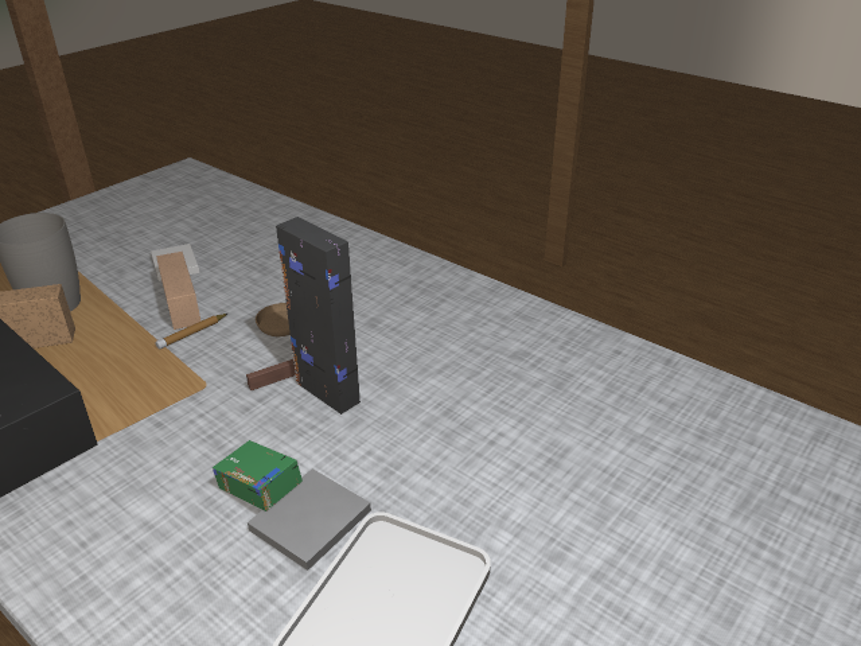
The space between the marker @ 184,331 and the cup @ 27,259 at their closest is 16.0 cm.
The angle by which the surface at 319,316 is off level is 90°.
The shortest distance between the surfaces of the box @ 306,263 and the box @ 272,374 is 0.8 cm.
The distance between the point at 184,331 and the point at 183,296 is 4.5 cm.
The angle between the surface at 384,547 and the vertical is 90°.
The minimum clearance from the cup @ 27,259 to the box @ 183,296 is 10.2 cm.
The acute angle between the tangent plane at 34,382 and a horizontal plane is 0°.
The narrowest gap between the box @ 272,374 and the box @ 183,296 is 15.8 cm.
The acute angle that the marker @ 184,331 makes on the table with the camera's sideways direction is 45°.
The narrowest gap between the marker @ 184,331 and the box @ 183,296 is 0.6 cm.
